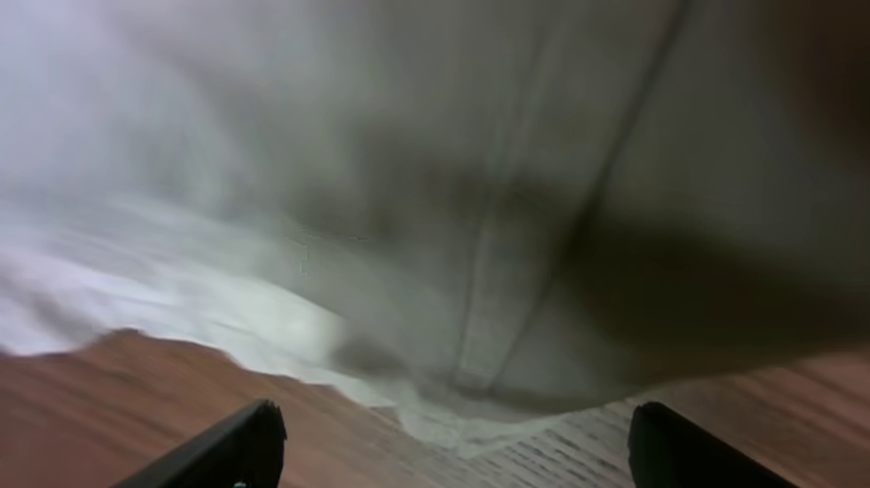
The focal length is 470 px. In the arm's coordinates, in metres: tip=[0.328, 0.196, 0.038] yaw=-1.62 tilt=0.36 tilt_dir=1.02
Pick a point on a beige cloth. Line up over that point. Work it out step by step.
Beige cloth: at (576, 193)
Going straight down, the gripper lands at: (506, 335)
Error right in the image ≈ 0.017 m
Error up in the image ≈ 0.043 m
Image right, in the arm's axes = (cos(yaw), sin(yaw)) = (cos(-1.62), sin(-1.62)) = (-0.049, -0.999)
Image up, in the arm's axes = (-sin(yaw), cos(yaw)) = (0.999, -0.049)
Move = error right * image right + error up * image up = 0.017 * (-0.049, -0.999) + 0.043 * (0.999, -0.049) = (0.042, -0.019) m
Goal = tip + move = (0.328, 0.196) + (0.042, -0.019) = (0.370, 0.177) m
Distance to move = sqrt(0.042^2 + (-0.019)^2) = 0.046 m
Lined up before moving (within 0.02 m)? 0.046 >= 0.02, so no
